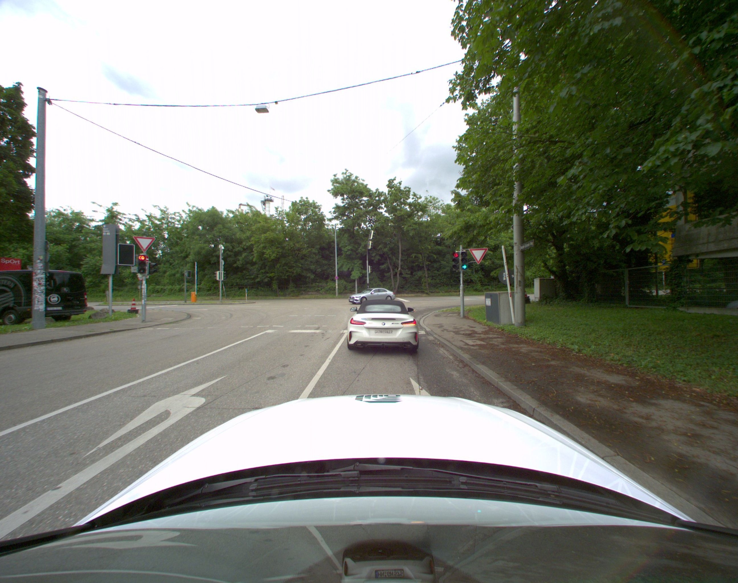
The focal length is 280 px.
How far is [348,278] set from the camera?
136 feet

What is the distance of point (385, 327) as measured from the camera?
256 inches

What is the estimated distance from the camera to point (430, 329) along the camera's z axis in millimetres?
10506

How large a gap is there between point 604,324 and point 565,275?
992 cm

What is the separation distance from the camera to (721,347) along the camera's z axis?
5.01m

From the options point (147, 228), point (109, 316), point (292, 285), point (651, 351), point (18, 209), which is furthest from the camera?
point (147, 228)

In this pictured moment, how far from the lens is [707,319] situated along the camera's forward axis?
7391mm

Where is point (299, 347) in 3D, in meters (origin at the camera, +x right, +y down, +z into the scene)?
(-2.04, 1.55, 7.57)

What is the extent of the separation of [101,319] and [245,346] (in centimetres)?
1107

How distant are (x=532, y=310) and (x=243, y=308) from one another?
817 inches

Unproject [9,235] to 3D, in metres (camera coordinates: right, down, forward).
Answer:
(-21.57, -3.19, 16.34)

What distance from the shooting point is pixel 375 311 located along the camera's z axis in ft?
23.4

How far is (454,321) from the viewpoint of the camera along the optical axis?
12.1 meters

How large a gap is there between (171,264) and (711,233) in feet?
178

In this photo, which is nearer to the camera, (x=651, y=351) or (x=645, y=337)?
(x=651, y=351)

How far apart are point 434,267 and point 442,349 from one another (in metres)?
33.6

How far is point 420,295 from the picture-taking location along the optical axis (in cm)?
3821

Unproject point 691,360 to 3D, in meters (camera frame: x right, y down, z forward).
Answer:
(5.26, 1.16, 4.58)

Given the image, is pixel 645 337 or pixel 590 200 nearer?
pixel 590 200

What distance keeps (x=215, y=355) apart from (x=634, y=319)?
12156 mm

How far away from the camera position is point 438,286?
39840 mm

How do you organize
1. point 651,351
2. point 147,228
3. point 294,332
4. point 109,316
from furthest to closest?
point 147,228 → point 109,316 → point 294,332 → point 651,351

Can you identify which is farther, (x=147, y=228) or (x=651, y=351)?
(x=147, y=228)
